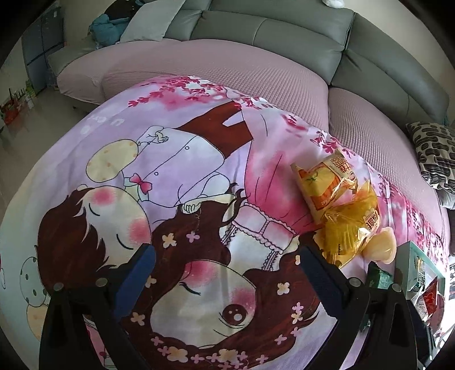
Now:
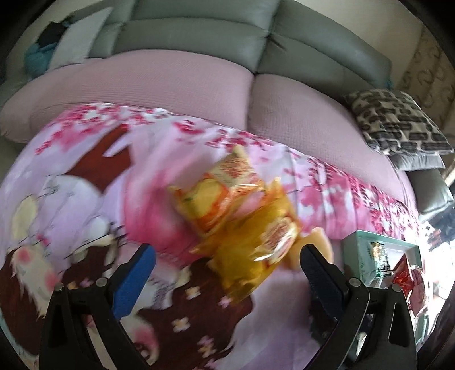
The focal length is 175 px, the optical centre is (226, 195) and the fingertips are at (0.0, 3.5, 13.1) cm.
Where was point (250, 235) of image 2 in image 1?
[356, 216]
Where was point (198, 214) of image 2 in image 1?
[316, 193]
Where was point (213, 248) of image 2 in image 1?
[321, 223]
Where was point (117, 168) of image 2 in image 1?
[238, 138]
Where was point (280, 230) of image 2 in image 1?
[373, 218]
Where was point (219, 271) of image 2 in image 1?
[321, 244]
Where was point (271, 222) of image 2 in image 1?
[368, 210]
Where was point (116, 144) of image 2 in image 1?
[232, 117]
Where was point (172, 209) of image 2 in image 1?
[292, 185]
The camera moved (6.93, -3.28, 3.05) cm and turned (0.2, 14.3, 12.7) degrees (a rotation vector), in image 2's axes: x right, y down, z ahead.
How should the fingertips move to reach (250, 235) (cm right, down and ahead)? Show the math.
Same point in image 1: (356, 216)
Lens distortion: too large to triangulate
Estimated depth ~ 12.5 cm
Right of the camera = (x - centre x) * depth / focal length = (250 - 226) * 12.5 / 175 = 1.7 cm
Down from the camera = (y - centre y) * depth / focal length = (235 - 195) * 12.5 / 175 = 2.9 cm
From the fingertips = (right, down, depth) - fingertips = (1.7, 2.9, 12.5) - (0.0, 3.5, 13.1) = (1.7, -0.6, -0.6) cm
Between the fingers? yes
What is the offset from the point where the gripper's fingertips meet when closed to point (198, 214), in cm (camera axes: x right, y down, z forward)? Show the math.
Same point in image 1: (316, 193)
Lens distortion: too large to triangulate
Estimated depth ~ 14.5 cm
Right of the camera = (x - centre x) * depth / focal length = (198 - 226) * 14.5 / 175 = -2.3 cm
Down from the camera = (y - centre y) * depth / focal length = (214 - 195) * 14.5 / 175 = 1.6 cm
From the fingertips = (right, down, depth) - fingertips = (-2.3, 1.6, 14.5) - (0.0, 3.5, 13.1) = (-2.3, -1.9, 1.4) cm
Between the fingers? no
